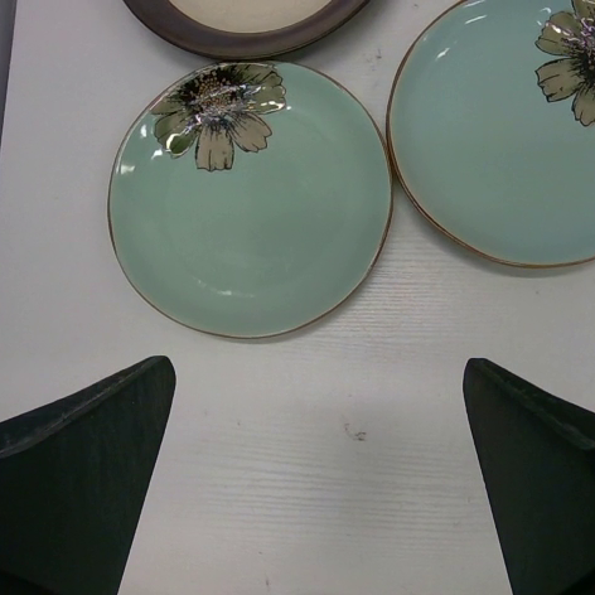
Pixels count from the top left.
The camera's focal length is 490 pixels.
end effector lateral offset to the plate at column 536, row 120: 145 millimeters to the right.
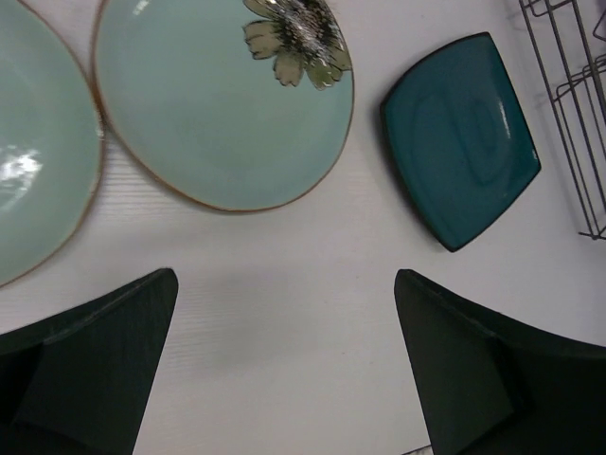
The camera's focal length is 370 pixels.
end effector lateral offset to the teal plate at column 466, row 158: 176 millimeters to the right.
